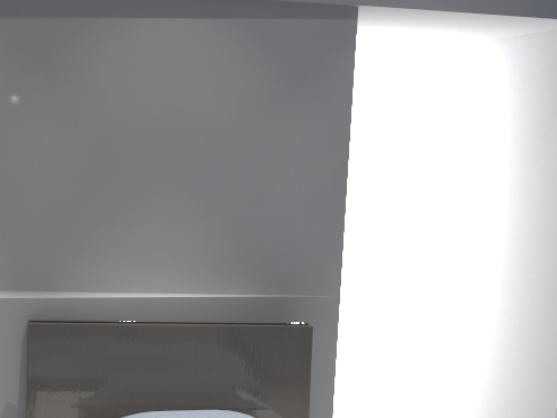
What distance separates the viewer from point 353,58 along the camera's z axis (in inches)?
151

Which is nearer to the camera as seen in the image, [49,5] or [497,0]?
[49,5]

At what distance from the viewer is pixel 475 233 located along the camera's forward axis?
505 centimetres

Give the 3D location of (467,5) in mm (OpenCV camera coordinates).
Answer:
(710, -767, 3901)

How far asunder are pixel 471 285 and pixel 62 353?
235cm

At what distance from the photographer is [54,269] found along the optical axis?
3667mm

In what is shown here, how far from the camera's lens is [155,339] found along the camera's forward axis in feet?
11.6

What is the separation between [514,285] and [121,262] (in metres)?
1.88

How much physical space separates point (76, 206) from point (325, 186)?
95 centimetres

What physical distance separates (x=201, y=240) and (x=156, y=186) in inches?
10.4

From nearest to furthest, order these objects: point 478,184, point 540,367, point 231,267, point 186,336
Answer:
point 186,336 → point 231,267 → point 540,367 → point 478,184

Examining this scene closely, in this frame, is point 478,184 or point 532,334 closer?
point 532,334

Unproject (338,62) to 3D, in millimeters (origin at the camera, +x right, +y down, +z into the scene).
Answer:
(223, -547, 3832)

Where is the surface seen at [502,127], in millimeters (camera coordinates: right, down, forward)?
(1047, -380, 4811)

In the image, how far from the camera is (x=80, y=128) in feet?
12.0

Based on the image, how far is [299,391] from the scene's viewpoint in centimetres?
367

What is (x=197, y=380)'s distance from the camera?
3585mm

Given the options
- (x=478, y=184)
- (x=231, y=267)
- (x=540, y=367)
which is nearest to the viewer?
(x=231, y=267)

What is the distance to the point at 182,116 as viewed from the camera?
3.72 metres

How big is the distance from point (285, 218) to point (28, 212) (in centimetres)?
96

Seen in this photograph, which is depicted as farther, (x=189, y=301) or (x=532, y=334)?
(x=532, y=334)

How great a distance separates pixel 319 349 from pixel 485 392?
130cm

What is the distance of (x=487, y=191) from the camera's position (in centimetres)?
493
